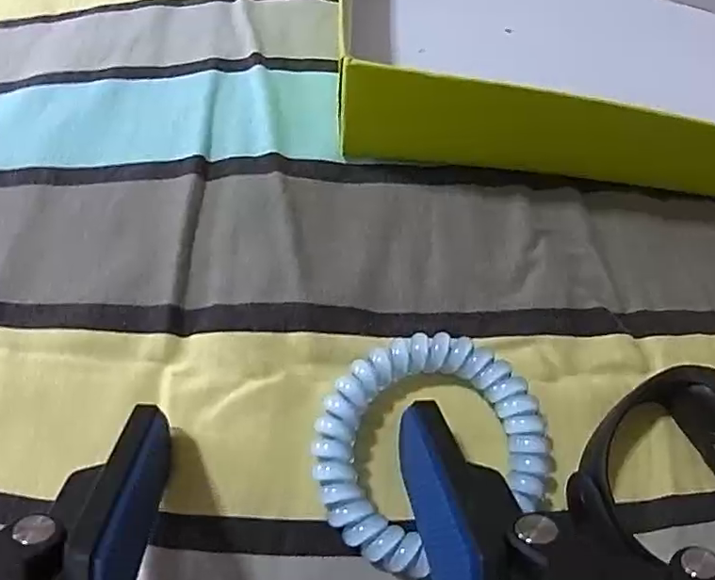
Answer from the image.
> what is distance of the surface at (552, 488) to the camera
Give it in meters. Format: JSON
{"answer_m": 0.123}
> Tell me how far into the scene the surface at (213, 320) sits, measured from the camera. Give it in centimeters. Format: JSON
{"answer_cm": 13.9}
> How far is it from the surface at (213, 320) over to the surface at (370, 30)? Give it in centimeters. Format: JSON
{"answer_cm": 13.1}
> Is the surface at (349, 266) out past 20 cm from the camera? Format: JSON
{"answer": false}
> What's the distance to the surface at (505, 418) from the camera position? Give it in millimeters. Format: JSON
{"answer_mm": 126}
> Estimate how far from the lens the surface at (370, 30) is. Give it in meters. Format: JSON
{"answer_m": 0.204}
